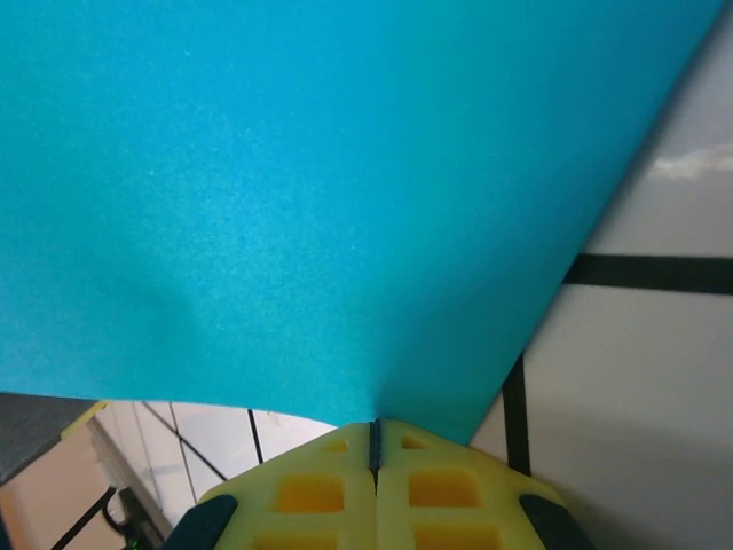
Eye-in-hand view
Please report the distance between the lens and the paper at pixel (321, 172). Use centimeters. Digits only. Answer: 7.1
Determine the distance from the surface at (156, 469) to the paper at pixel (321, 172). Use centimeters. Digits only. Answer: 31.7
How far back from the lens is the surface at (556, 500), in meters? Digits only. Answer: 0.063
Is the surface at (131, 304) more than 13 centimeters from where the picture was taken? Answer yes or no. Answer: No.
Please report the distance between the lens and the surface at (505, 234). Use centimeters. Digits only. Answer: 6.1
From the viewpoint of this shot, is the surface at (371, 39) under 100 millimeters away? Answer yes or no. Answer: Yes.
